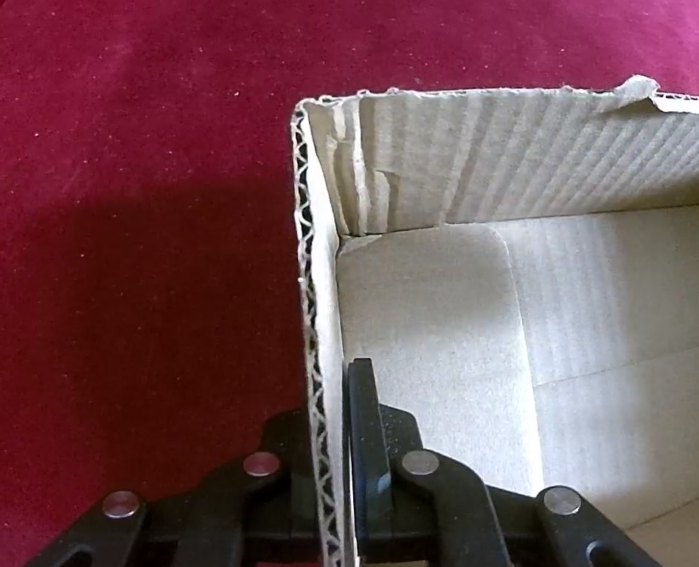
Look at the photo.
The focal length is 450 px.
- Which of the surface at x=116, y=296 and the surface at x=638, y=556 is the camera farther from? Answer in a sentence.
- Given the surface at x=116, y=296 and the surface at x=638, y=556, the farther one from the lens is the surface at x=116, y=296.
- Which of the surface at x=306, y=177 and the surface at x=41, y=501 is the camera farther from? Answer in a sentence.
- Given the surface at x=306, y=177 and the surface at x=41, y=501, the farther one from the lens is the surface at x=41, y=501.
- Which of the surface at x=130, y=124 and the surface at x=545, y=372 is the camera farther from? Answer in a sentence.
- Given the surface at x=130, y=124 and the surface at x=545, y=372, the farther one from the lens is the surface at x=130, y=124.
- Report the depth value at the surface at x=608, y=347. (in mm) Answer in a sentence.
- Along the camera's viewing axis, the surface at x=608, y=347 is 131 millimetres out.
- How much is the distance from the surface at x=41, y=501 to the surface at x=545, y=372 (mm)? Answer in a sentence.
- As the crow flies, the surface at x=41, y=501 to the surface at x=545, y=372 is 177 millimetres.
